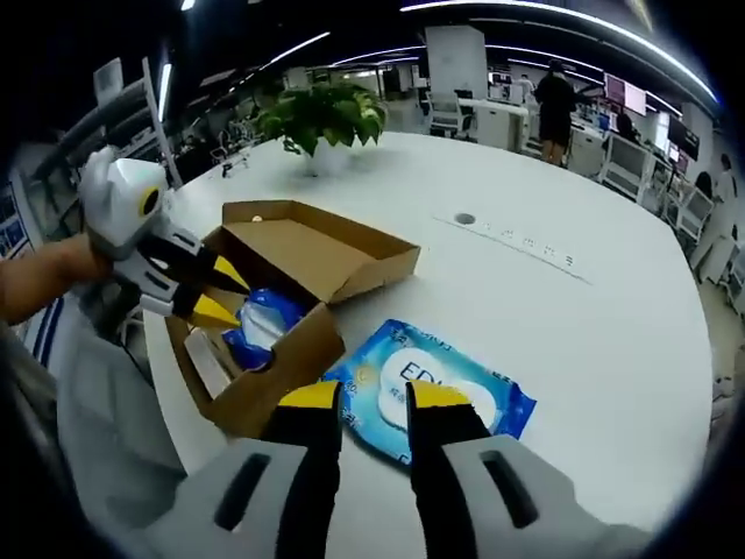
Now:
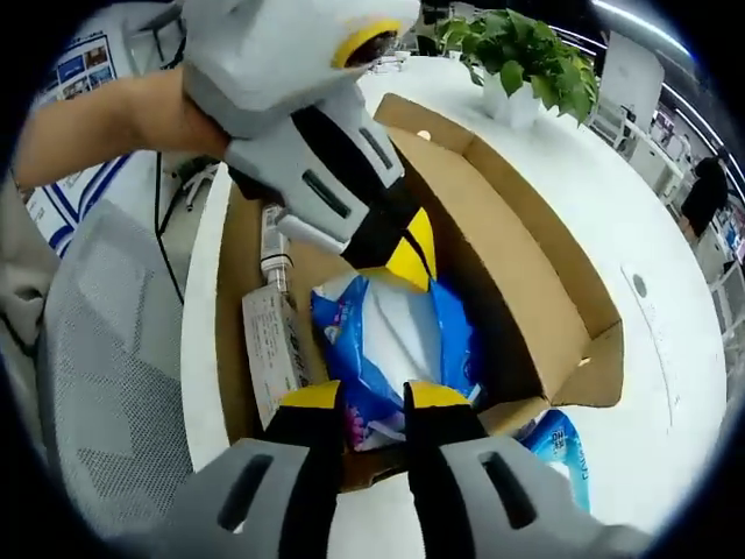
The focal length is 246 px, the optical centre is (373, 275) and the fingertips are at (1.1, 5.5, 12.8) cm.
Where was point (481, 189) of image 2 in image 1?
[304, 233]
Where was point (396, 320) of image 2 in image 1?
[260, 321]
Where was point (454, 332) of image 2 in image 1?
[285, 310]
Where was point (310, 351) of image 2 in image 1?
[231, 364]
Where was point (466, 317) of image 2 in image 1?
[288, 299]
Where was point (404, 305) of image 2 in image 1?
[260, 310]
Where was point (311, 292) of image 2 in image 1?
[222, 335]
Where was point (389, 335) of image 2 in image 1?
[259, 329]
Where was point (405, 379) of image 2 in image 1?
[271, 343]
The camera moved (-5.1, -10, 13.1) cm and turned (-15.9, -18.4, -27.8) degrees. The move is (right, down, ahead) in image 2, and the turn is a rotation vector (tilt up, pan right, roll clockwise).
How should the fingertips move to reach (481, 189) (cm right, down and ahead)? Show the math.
Same point in image 1: (304, 233)
Lens distortion: too large to triangulate
Estimated depth ≈ 24.0 cm
Right of the camera ≈ 11.9 cm
Down from the camera ≈ -9.5 cm
From the fingertips = (right, down, depth) - fingertips = (11.9, -9.5, 24.0) - (1.1, 5.5, 12.8) = (10.8, -15.0, 11.2) cm
Between the fingers? no
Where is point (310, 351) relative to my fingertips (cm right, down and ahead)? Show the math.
Same point in image 1: (231, 364)
Lens distortion: large, but it mostly cancels out here
Without the rotation = (231, 364) rotated by (15.9, 18.4, 27.8) degrees = (317, 241)
Parallax in y = 241 - 351 = -110 px
Pixels from centre = 241 - 275 = -34 px
Depth = (focal length · move down - pixels from centre · move ahead) / parallax = (246 · (-10) - (-34) · 13.1) / (-110) = (-2460 - (-445.4)) / (-110) = -2014.6 / (-110) = 18.3 cm
Right of the camera ≈ -5.0 cm
Down from the camera ≈ 6.0 cm
From the fingertips = (right, down, depth) - fingertips = (-5.0, 6.0, 18.3) - (1.1, 5.5, 12.8) = (-6.1, 0.5, 5.5) cm
Between the fingers? no
